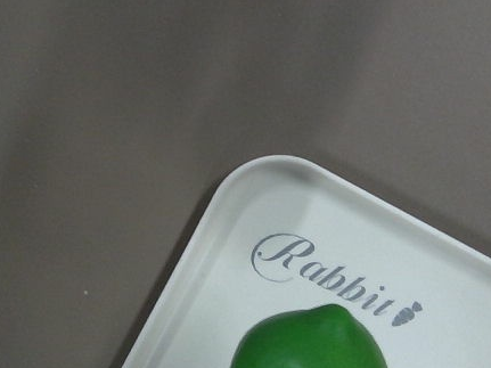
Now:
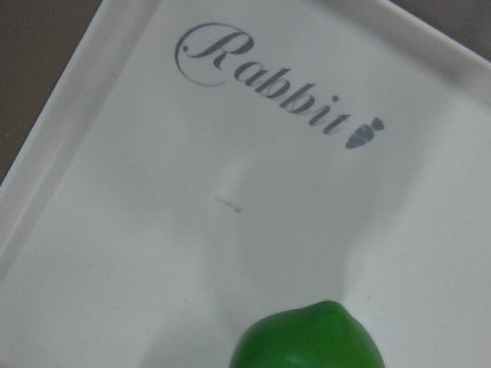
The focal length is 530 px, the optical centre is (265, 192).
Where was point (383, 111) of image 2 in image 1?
[421, 297]
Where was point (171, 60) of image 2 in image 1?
[248, 263]
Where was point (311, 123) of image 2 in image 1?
[363, 307]
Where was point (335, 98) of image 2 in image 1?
[382, 288]
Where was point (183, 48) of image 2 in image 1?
[258, 253]
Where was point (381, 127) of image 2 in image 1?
[419, 308]
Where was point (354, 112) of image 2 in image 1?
[398, 298]
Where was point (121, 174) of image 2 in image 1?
[212, 352]
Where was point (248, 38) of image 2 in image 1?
[310, 244]
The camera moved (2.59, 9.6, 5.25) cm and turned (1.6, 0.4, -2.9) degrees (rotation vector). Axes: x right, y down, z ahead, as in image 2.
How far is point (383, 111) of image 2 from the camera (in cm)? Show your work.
Same point in image 1: (421, 297)
Lens distortion: small
Without the rotation = (421, 297) rotated by (-1.6, -0.4, 2.9) degrees = (412, 320)
Shift in y = 320 − 111 = 209 px
Pixels from centre = 320 − 192 = 128 px
Depth = (focal length × move down − pixels from centre × move ahead) ÷ shift = (530 × 9.6 − 128 × 5.25) ÷ 209 = (5088 − 672) ÷ 209 = 4416 ÷ 209 = 21.1 cm
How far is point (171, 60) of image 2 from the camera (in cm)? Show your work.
Same point in image 1: (248, 263)
Lens distortion: small
Without the rotation = (248, 263) rotated by (-1.6, -0.4, 2.9) degrees = (240, 277)
Shift in y = 277 − 60 = 217 px
Pixels from centre = 277 − 192 = 85 px
Depth = (focal length × move down − pixels from centre × move ahead) ÷ shift = (530 × 9.6 − 85 × 5.25) ÷ 217 = (5088 − 446.25) ÷ 217 = 4641.75 ÷ 217 = 21.4 cm
